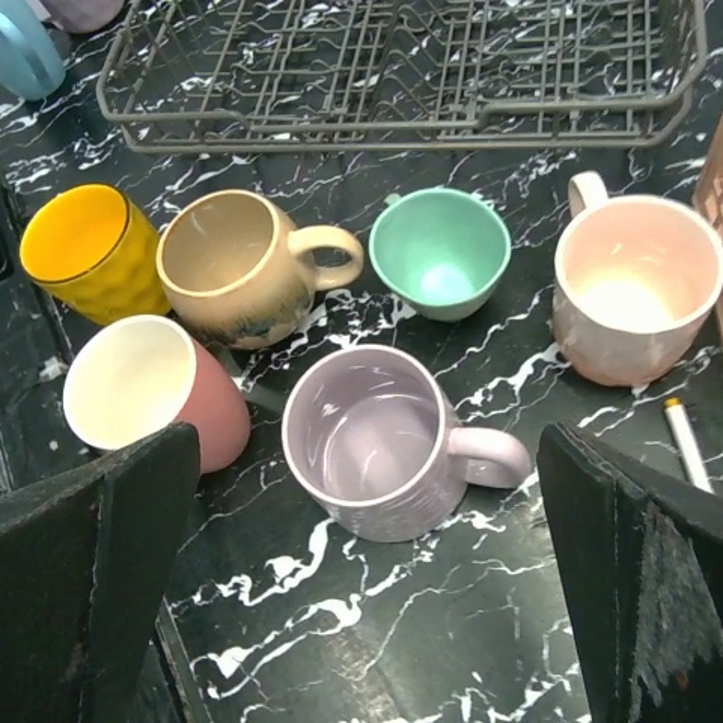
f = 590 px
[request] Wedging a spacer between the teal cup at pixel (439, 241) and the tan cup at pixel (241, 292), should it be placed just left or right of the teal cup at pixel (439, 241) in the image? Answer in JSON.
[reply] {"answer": "left"}
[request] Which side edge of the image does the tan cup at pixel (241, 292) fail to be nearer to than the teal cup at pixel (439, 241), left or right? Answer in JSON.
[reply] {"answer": "right"}
